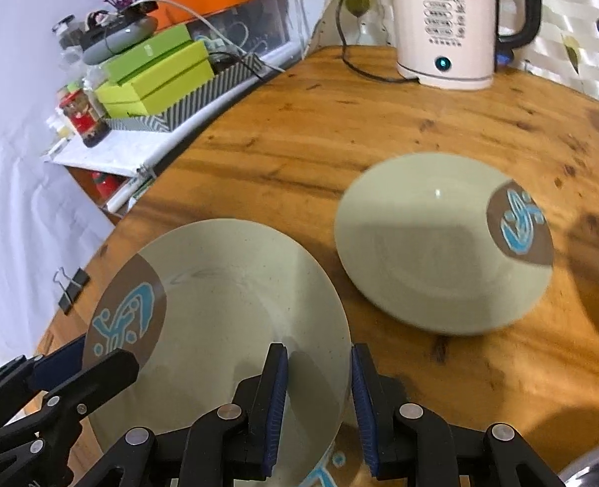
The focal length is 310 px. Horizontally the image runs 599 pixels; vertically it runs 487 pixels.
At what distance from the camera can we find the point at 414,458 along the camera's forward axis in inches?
2.23

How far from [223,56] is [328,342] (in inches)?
21.45

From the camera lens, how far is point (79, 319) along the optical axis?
9.32 inches

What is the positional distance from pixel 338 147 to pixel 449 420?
0.25 meters

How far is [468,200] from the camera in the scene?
0.645 ft

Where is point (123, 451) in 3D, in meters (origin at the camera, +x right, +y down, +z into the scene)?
(-0.045, 0.050, 0.053)

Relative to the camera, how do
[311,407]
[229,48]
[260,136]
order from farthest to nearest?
[229,48] → [260,136] → [311,407]

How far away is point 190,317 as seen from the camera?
5.98 inches

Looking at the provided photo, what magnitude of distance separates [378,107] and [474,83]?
0.15m

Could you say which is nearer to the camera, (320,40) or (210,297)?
(210,297)

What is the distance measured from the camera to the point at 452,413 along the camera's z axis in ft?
0.42

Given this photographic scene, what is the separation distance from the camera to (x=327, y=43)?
0.52 m

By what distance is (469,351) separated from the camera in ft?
0.47

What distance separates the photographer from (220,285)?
15.6 cm

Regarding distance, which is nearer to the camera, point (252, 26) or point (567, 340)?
point (567, 340)

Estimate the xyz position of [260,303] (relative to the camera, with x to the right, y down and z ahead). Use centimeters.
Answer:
(-1.9, 2.9, 14.5)

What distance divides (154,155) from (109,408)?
1.208 feet

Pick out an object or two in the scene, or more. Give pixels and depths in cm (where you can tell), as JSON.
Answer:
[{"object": "binder clip", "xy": [72, 284], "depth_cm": 26.7}, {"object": "wooden table", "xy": [296, 135], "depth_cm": 31.4}, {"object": "kettle", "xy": [445, 16]}]
